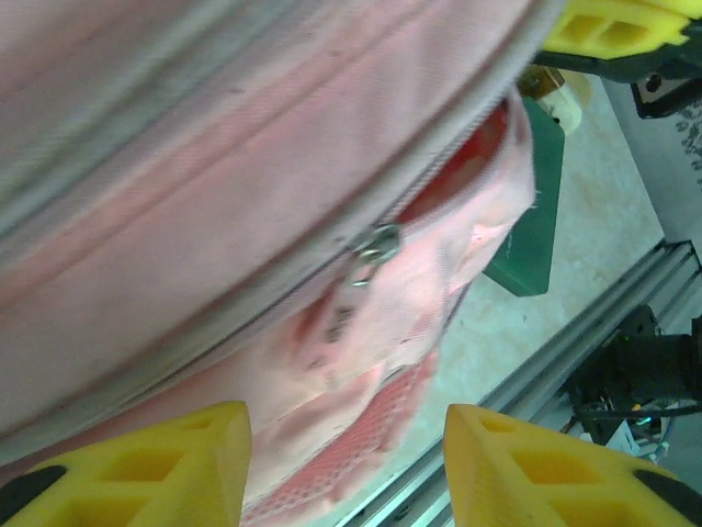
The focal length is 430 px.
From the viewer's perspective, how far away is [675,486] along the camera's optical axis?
0.199 ft

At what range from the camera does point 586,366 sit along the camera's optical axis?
0.422m

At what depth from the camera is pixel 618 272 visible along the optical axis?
503mm

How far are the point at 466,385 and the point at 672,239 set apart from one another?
0.528 meters

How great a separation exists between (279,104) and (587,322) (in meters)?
0.459

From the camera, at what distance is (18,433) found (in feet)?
0.300

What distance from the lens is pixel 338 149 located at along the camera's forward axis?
87 millimetres

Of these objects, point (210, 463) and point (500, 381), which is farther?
point (500, 381)

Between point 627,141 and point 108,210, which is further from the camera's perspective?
point 627,141

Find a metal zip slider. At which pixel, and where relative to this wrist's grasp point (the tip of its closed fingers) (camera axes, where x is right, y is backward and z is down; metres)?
(373, 247), offset (0.006, 0.000, -0.038)

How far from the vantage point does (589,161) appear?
521 mm

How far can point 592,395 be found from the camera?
1.358 ft

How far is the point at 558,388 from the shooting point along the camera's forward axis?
0.400 meters

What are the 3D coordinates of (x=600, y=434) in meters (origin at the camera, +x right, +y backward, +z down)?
(0.245, -0.408, 0.159)

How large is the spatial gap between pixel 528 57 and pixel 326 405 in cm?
10.0

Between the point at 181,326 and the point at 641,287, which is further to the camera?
the point at 641,287

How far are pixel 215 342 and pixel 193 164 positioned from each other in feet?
0.118

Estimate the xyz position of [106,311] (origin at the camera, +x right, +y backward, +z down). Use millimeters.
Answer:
(-48, -87, 9)
